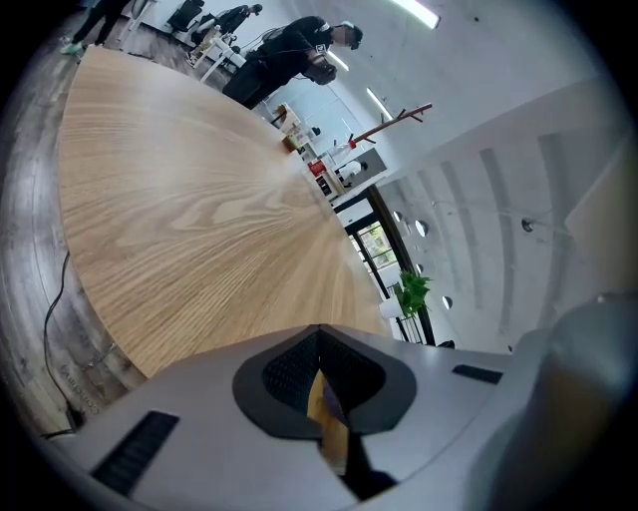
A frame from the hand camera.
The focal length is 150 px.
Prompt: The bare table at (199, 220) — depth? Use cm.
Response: 11cm

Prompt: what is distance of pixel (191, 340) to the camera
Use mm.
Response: 72mm

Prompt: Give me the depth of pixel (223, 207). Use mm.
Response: 145mm

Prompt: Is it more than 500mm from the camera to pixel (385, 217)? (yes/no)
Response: yes

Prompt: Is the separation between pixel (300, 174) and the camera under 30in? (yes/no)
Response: yes

